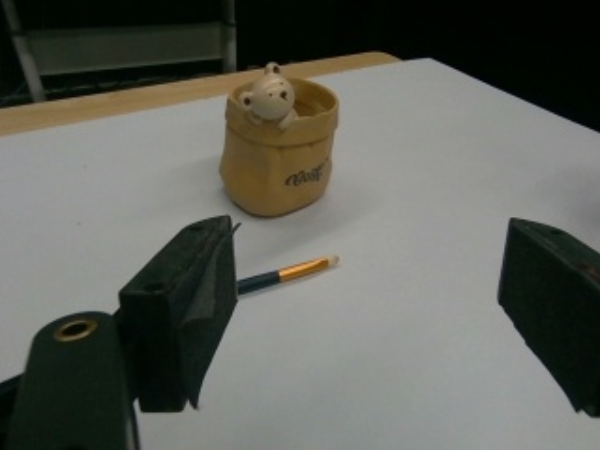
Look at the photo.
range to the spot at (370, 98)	0.50 m
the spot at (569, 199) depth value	0.36 m
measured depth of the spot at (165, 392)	0.07 m
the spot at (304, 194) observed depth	0.30 m
